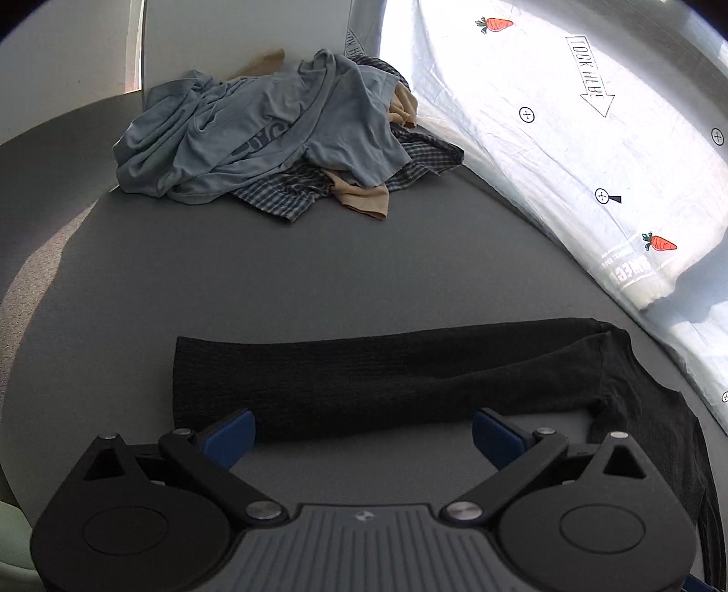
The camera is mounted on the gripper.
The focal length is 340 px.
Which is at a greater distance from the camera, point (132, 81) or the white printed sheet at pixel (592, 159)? The white printed sheet at pixel (592, 159).
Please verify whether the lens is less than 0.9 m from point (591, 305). Yes.
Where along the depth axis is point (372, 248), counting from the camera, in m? 0.379 m.
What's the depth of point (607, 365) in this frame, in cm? 37.3 cm.
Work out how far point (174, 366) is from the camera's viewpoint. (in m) 0.201 m.
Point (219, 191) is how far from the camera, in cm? 34.8 cm.
